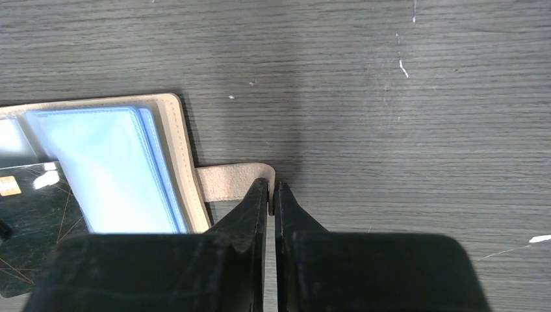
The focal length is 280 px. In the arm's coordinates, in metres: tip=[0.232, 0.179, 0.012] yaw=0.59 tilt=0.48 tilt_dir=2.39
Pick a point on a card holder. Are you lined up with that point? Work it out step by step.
Card holder: pixel (100, 140)
Spot straight below the gripper: (272, 185)
Error right in the picture: about -0.083 m
Error up in the picture: about 0.028 m
Picture right, in the arm's axes = (cos(yaw), sin(yaw)) = (cos(0.59), sin(0.59)) = (0.831, 0.556)
Picture up, in the arm's axes = (-sin(yaw), cos(yaw)) = (-0.556, 0.831)
Move = error right * picture right + error up * picture up = -0.083 * (0.831, 0.556) + 0.028 * (-0.556, 0.831) = (-0.085, -0.023) m
Target = tip + move = (0.232, 0.179) + (-0.085, -0.023) = (0.147, 0.156) m
Distance to move = sqrt((-0.085)^2 + (-0.023)^2) = 0.088 m
Lined up (within 0.02 m)? 0.088 >= 0.02, so no
